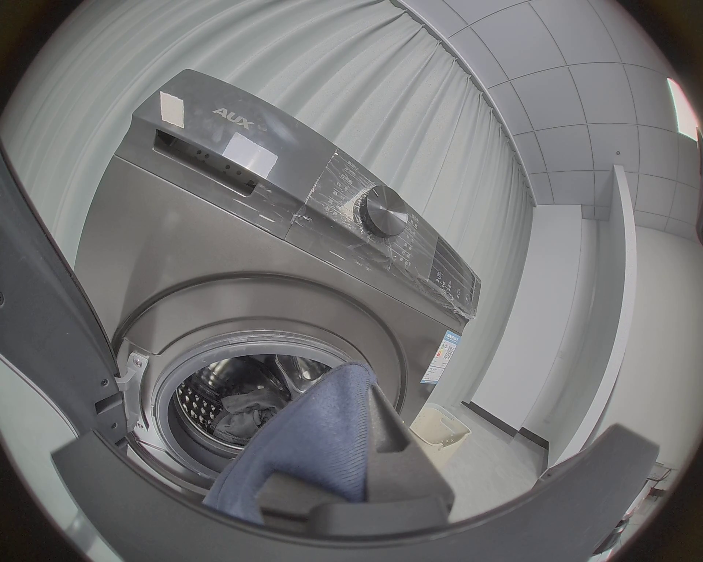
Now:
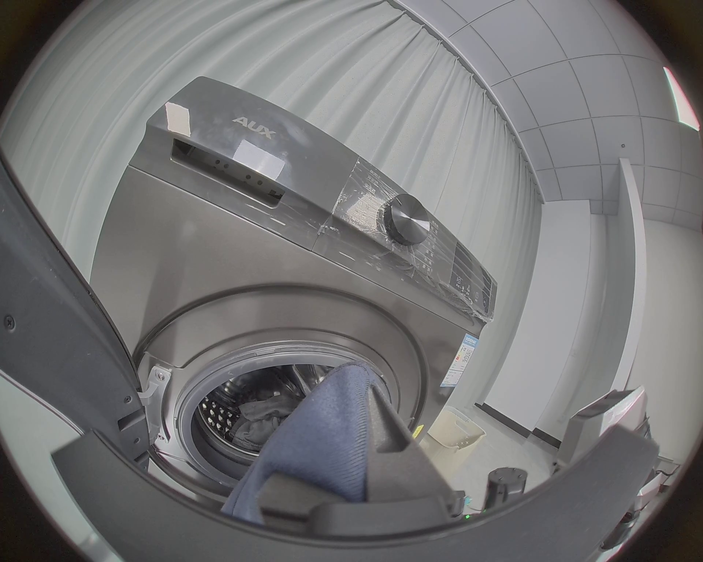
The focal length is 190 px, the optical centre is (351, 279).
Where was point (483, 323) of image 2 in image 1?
[466, 320]
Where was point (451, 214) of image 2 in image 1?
[441, 213]
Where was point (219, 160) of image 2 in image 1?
[200, 151]
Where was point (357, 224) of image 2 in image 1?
[331, 214]
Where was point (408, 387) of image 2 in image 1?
[386, 382]
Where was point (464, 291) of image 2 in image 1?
[444, 286]
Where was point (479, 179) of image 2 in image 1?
[471, 179]
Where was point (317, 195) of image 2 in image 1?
[291, 185]
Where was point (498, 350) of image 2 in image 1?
[485, 349]
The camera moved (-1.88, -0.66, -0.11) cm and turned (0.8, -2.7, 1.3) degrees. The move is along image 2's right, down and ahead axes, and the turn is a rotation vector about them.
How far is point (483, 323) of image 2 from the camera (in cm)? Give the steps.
Match in image 1: (466, 320)
Lens distortion: too large to triangulate
Depth ≈ 33.1 cm
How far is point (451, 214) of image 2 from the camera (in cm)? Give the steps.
Match in image 1: (441, 213)
Lens distortion: too large to triangulate
Depth ≈ 97.7 cm
